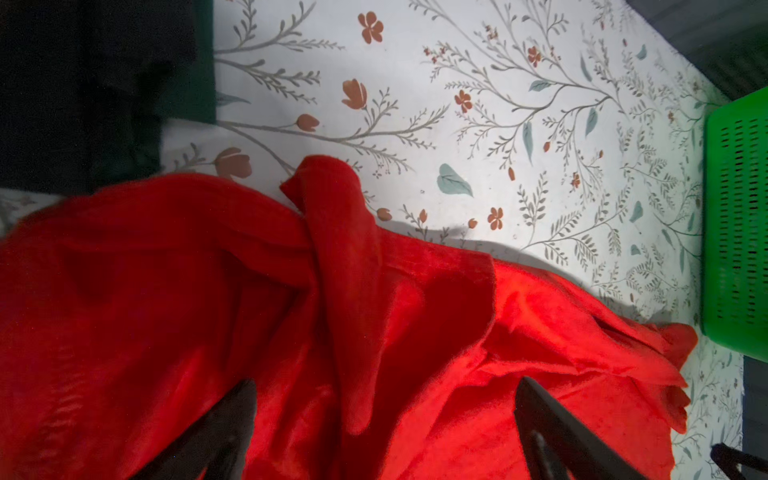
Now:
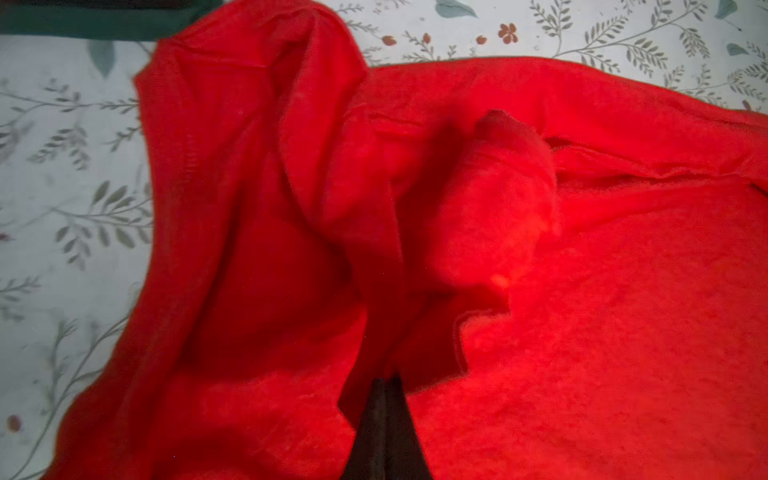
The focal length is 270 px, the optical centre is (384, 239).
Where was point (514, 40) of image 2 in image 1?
[499, 226]
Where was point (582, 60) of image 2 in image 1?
[545, 252]
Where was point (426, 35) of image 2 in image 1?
[423, 212]
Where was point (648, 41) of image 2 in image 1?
[589, 237]
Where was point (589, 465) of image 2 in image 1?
out of view
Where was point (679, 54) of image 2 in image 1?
[605, 251]
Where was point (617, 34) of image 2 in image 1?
[572, 228]
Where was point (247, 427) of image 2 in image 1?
out of view
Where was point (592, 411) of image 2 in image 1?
out of view
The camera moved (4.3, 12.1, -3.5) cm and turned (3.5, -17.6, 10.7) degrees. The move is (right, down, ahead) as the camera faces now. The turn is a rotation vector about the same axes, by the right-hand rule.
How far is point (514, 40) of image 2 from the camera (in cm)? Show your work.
In image 1: (499, 226)
Lens distortion: small, but non-square pixels can throw off triangulation
Depth: about 20.3 cm
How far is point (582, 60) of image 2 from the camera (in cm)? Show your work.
In image 1: (545, 252)
Lens distortion: small, but non-square pixels can throw off triangulation
Depth: about 20.9 cm
